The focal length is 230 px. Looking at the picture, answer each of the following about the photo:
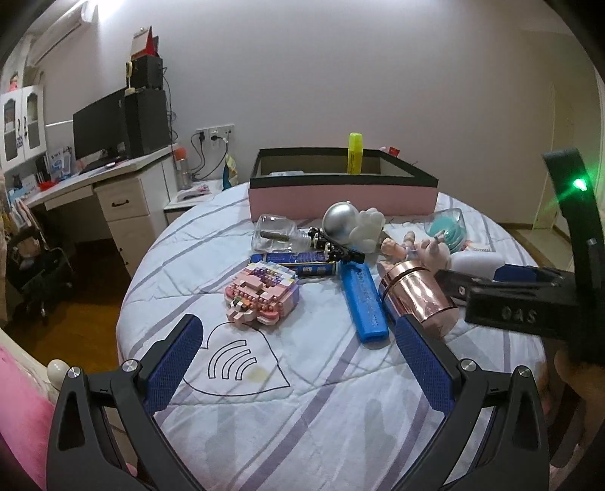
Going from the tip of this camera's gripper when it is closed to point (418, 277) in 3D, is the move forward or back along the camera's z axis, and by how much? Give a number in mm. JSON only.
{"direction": "forward", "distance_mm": 21}

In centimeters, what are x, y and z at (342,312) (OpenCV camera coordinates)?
(3.4, 4.8, 16.9)

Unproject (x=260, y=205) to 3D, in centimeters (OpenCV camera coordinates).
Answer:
(-4.6, -5.5, 29.0)

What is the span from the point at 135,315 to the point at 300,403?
0.15 m

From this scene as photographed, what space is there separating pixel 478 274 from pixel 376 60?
151.3 cm

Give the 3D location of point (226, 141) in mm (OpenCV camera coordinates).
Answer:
(-416, -637, 1239)

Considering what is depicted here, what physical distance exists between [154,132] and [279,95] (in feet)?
2.41

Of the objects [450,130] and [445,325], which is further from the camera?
[450,130]

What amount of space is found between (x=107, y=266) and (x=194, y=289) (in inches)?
68.22

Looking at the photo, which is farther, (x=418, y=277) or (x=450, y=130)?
(x=450, y=130)

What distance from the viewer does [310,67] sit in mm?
1053

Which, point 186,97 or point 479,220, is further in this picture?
point 186,97

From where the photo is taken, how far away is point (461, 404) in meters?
0.04

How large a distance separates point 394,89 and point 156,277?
1.60 meters

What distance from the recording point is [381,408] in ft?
0.34

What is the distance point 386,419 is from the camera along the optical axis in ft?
0.32

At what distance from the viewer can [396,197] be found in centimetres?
30.1

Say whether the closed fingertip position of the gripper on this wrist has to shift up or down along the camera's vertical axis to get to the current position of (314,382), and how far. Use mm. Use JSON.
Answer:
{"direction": "down", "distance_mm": 44}

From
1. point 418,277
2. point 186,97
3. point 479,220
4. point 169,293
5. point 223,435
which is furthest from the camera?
point 186,97

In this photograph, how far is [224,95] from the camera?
109.7 cm

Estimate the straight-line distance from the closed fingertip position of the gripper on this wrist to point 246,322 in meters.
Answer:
0.05

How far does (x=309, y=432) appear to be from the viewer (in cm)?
9.4

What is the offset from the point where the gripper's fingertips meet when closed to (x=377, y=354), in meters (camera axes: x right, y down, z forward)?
(0.054, 0.035, 0.005)

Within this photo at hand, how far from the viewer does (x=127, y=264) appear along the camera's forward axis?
1038 millimetres

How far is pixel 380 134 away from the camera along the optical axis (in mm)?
1307

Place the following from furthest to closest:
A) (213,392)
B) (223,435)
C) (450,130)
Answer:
(450,130), (213,392), (223,435)

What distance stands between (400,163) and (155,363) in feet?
1.53
